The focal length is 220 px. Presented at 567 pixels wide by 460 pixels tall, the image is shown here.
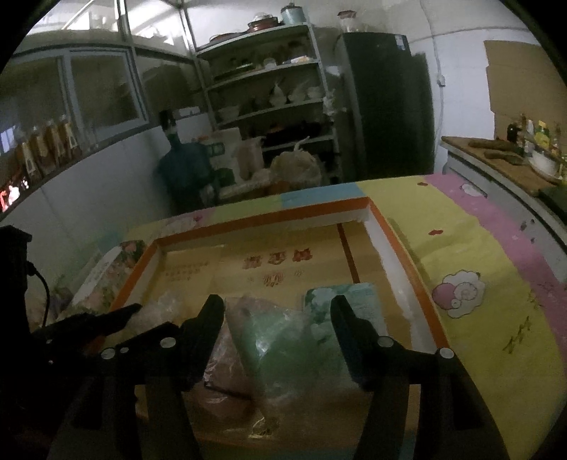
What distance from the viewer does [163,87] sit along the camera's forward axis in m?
1.087

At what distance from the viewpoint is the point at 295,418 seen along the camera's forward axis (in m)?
0.102

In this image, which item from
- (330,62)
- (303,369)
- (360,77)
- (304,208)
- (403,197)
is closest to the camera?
(303,369)

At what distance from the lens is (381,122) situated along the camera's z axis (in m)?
1.389

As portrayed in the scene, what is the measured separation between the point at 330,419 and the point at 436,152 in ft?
7.078

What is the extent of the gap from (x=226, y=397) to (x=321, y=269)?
5.63 inches

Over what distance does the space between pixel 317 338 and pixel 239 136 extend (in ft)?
4.225

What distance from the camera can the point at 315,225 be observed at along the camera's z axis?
0.850 ft

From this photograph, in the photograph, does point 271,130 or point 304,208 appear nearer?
point 304,208

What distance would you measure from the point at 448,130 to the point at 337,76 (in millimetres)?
1087

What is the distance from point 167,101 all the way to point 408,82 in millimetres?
1809

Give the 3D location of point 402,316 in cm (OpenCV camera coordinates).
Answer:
(9.6, 5.9, 14.4)

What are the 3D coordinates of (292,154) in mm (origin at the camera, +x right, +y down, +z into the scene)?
(69, -448, 1060)

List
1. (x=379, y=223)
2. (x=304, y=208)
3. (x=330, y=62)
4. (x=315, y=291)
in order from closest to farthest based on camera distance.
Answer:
(x=315, y=291) < (x=379, y=223) < (x=304, y=208) < (x=330, y=62)

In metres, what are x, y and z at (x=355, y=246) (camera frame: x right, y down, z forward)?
(0.081, 0.005, 0.222)

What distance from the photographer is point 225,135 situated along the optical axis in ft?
3.798

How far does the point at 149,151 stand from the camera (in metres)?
0.867

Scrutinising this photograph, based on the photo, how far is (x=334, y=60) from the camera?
4.703 ft

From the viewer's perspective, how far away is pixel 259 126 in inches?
71.72

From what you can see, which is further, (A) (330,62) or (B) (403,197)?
(A) (330,62)

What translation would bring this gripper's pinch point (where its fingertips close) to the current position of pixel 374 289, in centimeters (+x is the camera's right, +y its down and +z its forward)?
(6.6, -0.3, 1.3)

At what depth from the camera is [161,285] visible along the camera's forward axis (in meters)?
0.246

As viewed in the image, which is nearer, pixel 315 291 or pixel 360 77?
pixel 315 291

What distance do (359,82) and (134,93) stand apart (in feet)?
4.958

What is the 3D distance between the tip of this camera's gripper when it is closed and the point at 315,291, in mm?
33

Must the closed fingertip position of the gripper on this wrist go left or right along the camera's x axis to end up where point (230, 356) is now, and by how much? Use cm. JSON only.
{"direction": "left", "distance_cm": 3.4}

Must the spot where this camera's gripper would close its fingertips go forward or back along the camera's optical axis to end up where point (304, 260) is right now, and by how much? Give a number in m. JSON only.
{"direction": "forward", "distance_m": 0.095}
